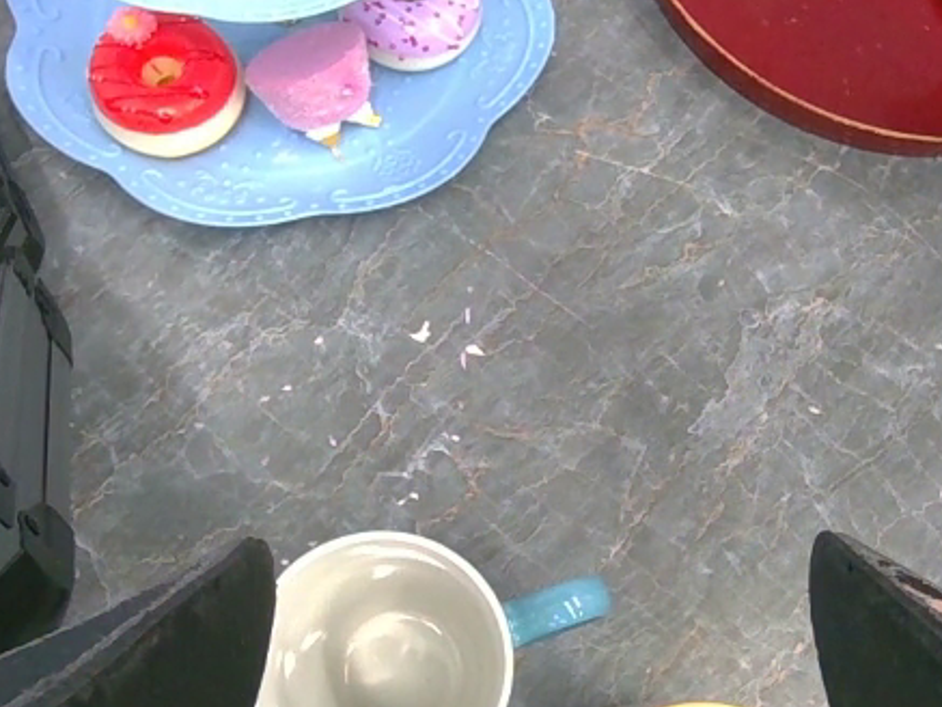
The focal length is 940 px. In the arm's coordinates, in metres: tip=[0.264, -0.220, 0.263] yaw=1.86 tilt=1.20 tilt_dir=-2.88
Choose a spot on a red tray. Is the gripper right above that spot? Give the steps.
Red tray: pixel (805, 5)
Where the gripper would land: (515, 650)
Offset right in the image ≈ 0.153 m
Offset up in the image ≈ 0.340 m
Image right, in the arm's axes = (cos(yaw), sin(yaw)) = (cos(1.86), sin(1.86)) = (-0.285, 0.958)
Image up, in the arm's axes = (-sin(yaw), cos(yaw)) = (-0.958, -0.285)
Move = offset right · image right + offset up · image up = 0.153 · (-0.285, 0.958) + 0.340 · (-0.958, -0.285) = (-0.369, 0.050) m
Target = tip + move = (0.264, -0.220) + (-0.369, 0.050) = (-0.105, -0.170) m
Length of the move = √((-0.369)² + 0.050²) = 0.372 m
Lined up (within 0.02 m)? 0.372 ≥ 0.02, so no
